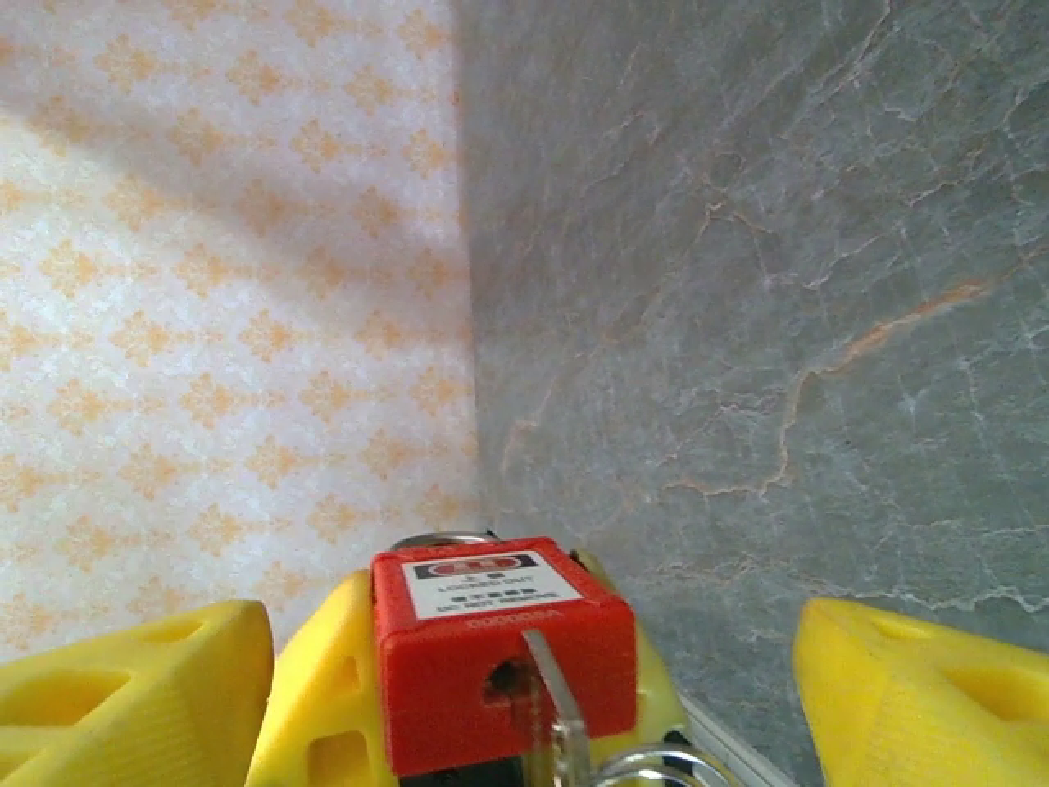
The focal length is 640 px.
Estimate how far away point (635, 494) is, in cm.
37.2
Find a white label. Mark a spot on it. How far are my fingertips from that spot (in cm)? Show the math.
Where the fingertips would meet: pixel (533, 629), depth ≈ 9.3 cm
White label: pixel (508, 581), depth ≈ 11.0 cm
Forward = object depth - fingertip depth = 11.0 - 9.3 = 1.7 cm
Right of the fingertips ≈ -0.4 cm
Down from the fingertips ≈ -0.2 cm
Distance = √(forward² + right² + down²) = √(1.7² + (-0.4)² + (-0.2)²) = 1.8 cm
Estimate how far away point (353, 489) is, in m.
0.74
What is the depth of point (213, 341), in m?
0.69
